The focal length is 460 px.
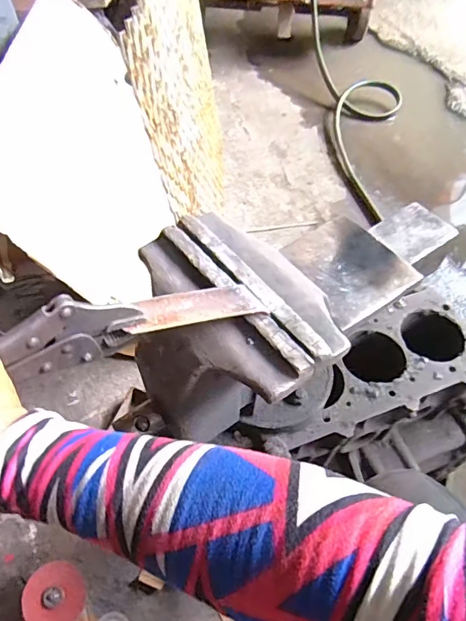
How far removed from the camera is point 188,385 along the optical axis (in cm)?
40.0

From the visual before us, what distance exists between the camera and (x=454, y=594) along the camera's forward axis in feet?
0.509

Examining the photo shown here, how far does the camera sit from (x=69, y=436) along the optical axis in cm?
25.7

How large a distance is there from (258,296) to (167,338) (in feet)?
0.288

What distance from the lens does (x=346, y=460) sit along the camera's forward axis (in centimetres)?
70.0

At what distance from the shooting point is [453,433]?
2.416ft

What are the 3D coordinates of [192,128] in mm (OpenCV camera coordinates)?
(-84, -369, 974)

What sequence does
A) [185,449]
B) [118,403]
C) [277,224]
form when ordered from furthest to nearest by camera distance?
[277,224] > [118,403] > [185,449]

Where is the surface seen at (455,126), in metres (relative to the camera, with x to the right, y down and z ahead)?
(0.741, -0.609, 1.641)

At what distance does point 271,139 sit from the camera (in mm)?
1578

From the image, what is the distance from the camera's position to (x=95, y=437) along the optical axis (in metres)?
0.254

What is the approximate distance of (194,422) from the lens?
0.448 meters

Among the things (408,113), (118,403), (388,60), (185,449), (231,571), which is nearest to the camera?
(231,571)

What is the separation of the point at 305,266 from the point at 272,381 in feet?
0.669

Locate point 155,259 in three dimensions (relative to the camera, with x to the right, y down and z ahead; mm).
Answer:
(-74, -47, 440)

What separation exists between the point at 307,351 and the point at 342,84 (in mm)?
1699

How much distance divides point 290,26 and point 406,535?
2077 mm

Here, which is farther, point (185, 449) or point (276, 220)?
point (276, 220)

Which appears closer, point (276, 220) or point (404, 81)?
point (276, 220)

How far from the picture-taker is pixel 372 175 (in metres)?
1.678

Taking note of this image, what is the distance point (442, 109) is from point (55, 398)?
5.099ft

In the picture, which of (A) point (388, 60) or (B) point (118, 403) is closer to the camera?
(B) point (118, 403)

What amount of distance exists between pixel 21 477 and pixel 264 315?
22.4 cm
